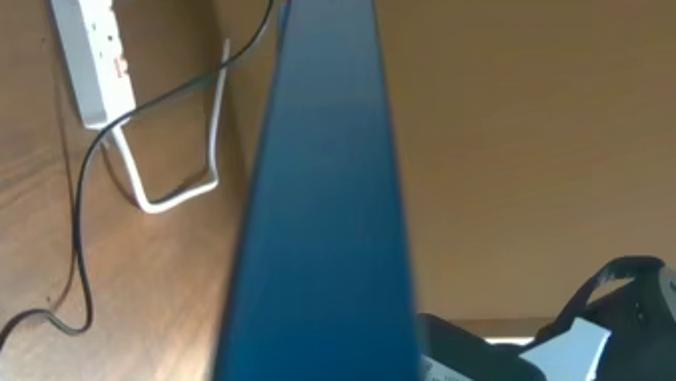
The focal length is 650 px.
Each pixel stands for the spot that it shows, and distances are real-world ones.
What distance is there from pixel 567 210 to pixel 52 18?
2.200ft

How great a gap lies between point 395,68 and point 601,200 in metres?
0.328

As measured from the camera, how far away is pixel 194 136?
77.9 centimetres

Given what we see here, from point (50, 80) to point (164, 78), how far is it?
0.211 m

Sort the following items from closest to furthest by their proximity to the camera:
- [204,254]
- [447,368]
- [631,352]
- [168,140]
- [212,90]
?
[447,368]
[631,352]
[168,140]
[204,254]
[212,90]

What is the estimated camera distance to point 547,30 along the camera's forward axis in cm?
82.6

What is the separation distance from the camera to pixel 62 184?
1.661ft

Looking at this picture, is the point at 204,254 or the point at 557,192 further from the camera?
the point at 557,192

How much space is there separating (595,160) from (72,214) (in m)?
0.652

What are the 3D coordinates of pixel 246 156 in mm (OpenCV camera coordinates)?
(-138, -50, 975)

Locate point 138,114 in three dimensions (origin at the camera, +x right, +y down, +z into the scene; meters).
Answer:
(-0.197, -0.074, 0.644)

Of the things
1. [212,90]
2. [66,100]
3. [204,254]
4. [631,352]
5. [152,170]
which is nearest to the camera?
[631,352]

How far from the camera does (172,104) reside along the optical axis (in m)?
0.730

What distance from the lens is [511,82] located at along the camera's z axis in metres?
0.850

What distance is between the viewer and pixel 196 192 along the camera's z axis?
75.6 cm

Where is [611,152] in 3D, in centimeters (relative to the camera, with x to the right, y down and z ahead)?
(35.9, -4.9, 85.3)

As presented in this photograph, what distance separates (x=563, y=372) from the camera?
0.624 feet

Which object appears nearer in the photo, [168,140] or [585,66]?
[168,140]

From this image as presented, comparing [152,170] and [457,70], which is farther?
[457,70]

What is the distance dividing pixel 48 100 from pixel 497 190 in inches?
23.37

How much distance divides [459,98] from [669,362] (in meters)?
0.667

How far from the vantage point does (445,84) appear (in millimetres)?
865

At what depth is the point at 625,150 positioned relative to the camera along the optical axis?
33.45 inches
